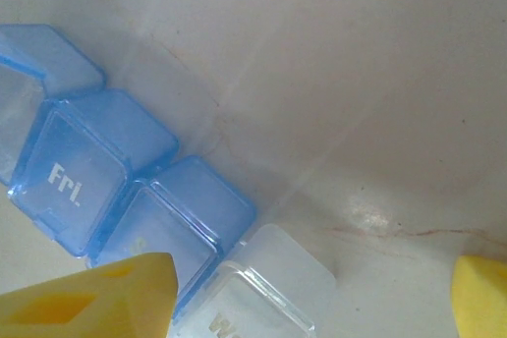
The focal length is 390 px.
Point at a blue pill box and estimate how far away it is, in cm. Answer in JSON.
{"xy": [95, 141], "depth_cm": 9.1}
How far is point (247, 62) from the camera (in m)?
0.096
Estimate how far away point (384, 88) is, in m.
0.087
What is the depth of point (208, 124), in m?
0.104
